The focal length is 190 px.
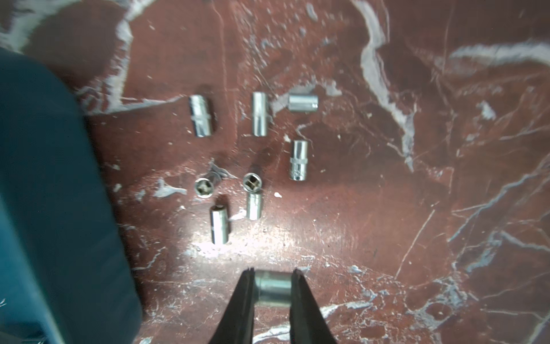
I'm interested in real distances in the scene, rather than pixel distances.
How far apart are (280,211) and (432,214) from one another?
4.58 inches

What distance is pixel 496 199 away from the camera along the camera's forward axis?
0.474 feet

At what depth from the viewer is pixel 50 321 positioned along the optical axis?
0.09m

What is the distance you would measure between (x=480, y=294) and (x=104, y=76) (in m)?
0.33

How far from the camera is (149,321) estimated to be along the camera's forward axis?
0.573 feet

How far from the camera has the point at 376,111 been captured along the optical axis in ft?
0.44

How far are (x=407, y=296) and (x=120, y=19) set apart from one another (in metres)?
0.29

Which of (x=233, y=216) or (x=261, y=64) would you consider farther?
(x=233, y=216)

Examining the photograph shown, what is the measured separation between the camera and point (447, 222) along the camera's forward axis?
0.489ft

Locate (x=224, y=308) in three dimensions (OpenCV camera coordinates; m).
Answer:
(-0.040, 0.114, 0.170)

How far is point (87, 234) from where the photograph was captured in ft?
0.40

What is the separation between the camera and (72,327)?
10.2 cm

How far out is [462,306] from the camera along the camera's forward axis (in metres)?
0.16

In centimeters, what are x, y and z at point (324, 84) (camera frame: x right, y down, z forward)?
(3.7, -5.4, 13.3)

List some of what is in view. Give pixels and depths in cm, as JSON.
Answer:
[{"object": "table", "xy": [387, 238], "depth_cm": 15.3}, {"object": "socket", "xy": [274, 288], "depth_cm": 8.9}]

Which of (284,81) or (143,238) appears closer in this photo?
(284,81)

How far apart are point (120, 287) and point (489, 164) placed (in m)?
0.28
